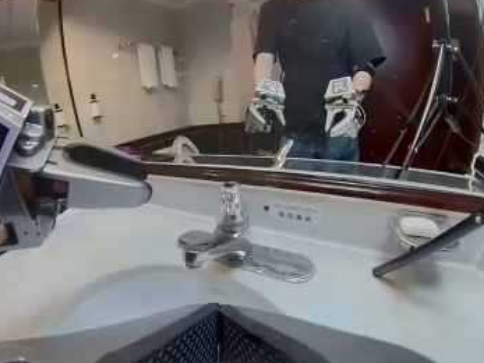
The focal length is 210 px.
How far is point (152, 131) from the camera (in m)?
1.741
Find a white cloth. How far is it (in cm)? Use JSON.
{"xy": [145, 52], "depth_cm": 144.3}
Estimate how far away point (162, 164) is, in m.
0.529
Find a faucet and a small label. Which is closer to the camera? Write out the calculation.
Faucet: at (226, 246), depth ≈ 30.9 cm
Small label: at (297, 215), depth ≈ 38.5 cm
Compare the depths: 30.9 < 38.5
Closer: faucet
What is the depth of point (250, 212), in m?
0.439
